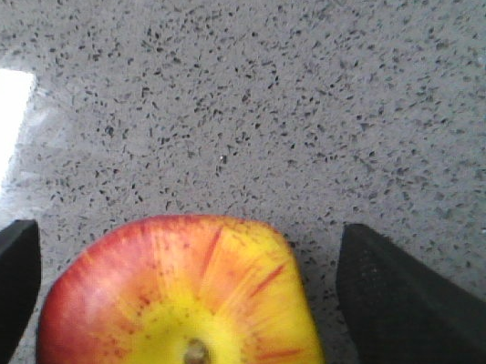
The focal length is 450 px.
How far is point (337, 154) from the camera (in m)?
0.166
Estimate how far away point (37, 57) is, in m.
0.177
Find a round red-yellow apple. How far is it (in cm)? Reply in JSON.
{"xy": [180, 311], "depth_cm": 9.5}
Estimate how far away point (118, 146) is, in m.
0.168
